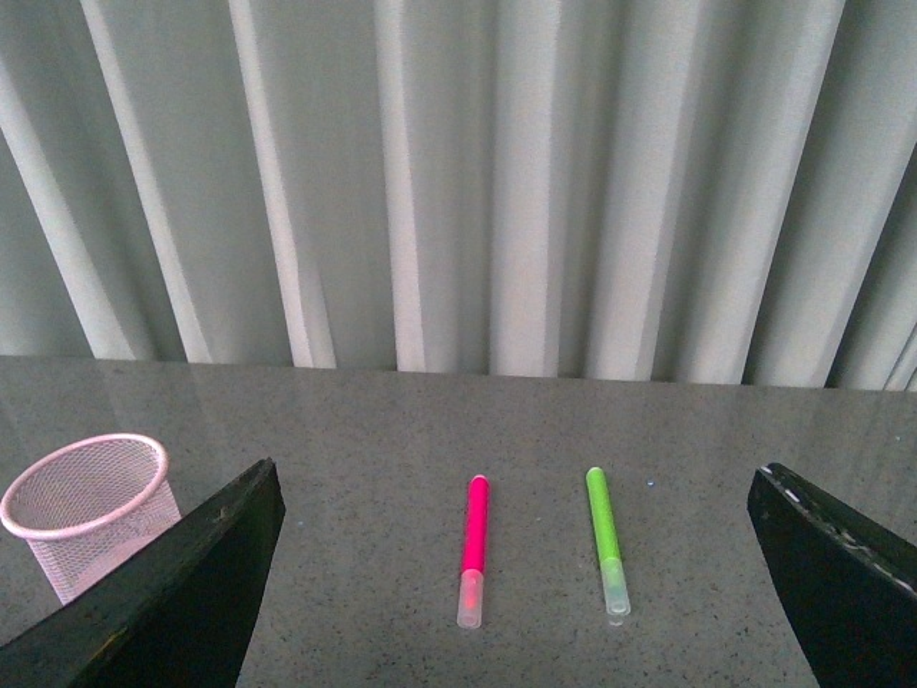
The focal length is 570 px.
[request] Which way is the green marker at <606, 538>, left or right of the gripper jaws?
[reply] right
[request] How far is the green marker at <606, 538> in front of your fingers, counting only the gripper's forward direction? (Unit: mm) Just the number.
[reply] 220
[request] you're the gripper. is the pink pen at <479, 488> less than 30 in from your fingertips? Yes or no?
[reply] Yes.
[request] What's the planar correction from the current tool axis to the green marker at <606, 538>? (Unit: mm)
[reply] 101 right and 261 down
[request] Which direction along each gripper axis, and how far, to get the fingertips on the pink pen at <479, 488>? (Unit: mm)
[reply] 8 right, 264 down and 275 forward
